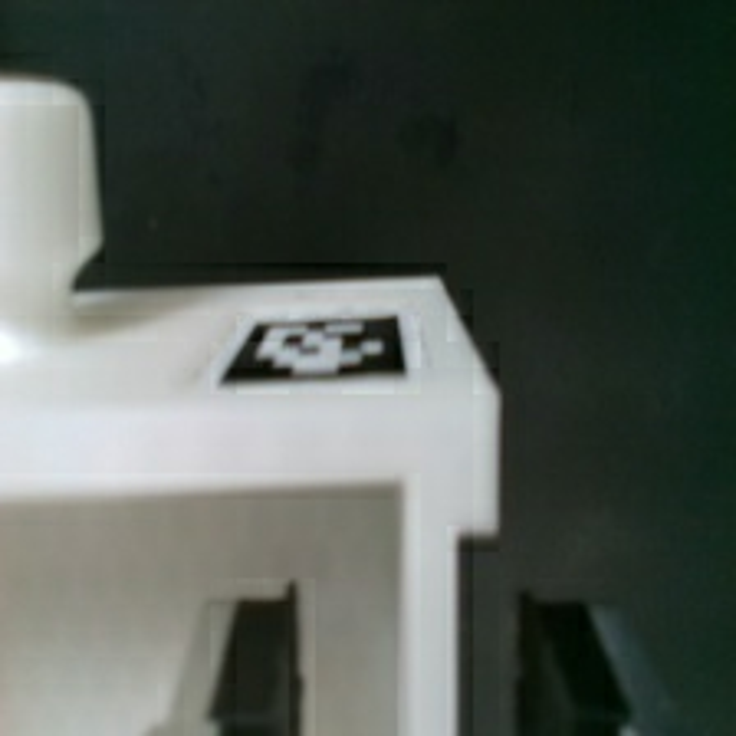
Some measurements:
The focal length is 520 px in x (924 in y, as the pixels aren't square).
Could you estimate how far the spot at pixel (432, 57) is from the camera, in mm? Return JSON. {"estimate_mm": 129}
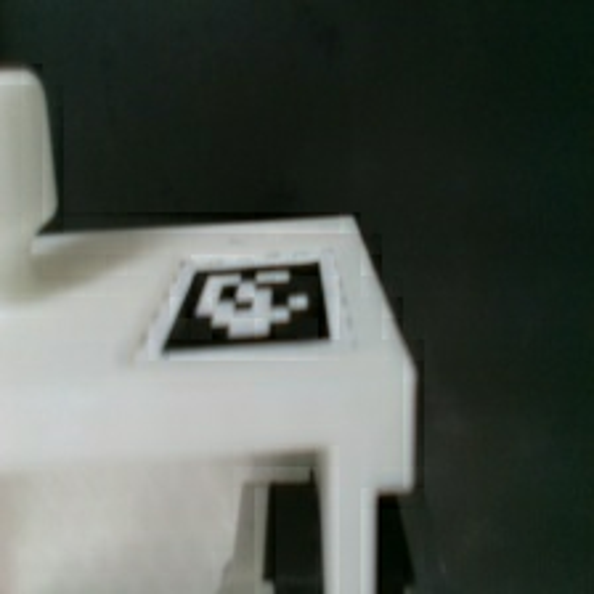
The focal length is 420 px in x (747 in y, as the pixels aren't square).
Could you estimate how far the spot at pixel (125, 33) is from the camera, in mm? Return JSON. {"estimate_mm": 128}
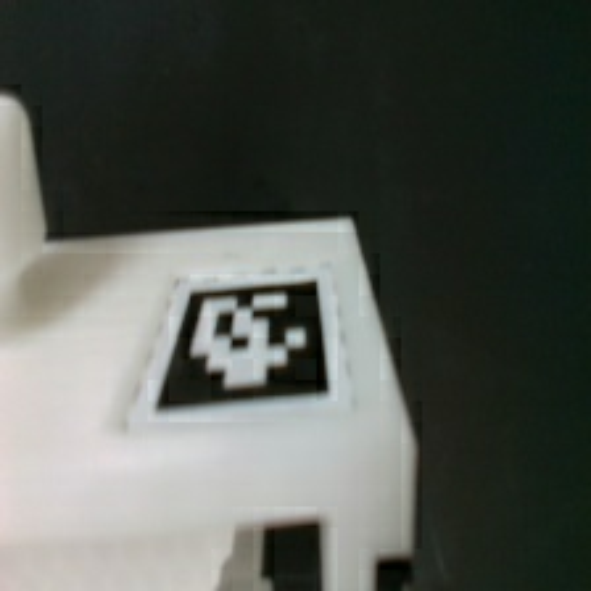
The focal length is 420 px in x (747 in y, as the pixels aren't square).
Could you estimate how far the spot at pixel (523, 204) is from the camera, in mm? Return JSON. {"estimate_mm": 147}
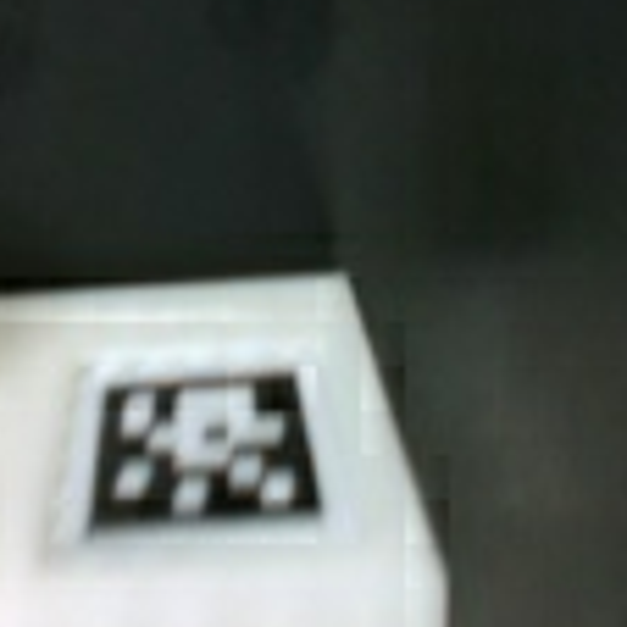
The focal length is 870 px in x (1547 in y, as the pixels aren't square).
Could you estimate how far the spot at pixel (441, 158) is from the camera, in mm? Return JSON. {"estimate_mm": 111}
